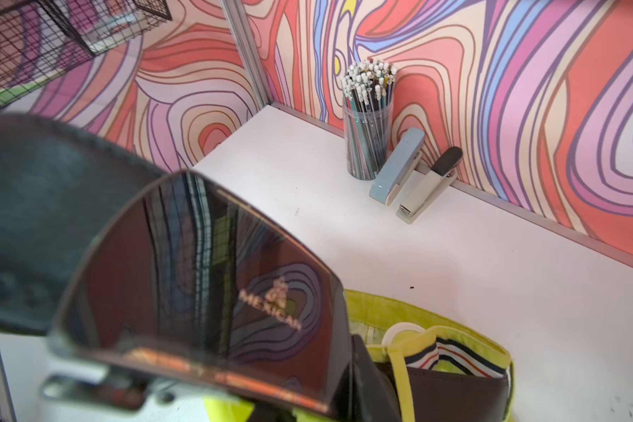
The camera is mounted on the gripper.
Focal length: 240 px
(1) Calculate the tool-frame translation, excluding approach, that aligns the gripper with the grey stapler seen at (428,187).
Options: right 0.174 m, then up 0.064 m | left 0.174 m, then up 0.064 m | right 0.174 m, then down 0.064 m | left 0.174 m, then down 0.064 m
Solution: right 0.174 m, then down 0.064 m
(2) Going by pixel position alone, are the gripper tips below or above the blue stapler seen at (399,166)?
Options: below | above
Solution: below
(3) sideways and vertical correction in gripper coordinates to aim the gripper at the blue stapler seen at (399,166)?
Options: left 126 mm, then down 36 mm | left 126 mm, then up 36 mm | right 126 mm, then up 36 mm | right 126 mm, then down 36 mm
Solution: right 126 mm, then down 36 mm
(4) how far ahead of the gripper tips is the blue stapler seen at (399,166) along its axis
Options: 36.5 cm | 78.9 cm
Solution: 36.5 cm
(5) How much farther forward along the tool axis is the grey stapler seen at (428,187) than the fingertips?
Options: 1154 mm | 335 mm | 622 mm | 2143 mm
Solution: 335 mm
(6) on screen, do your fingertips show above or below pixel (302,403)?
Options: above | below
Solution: above
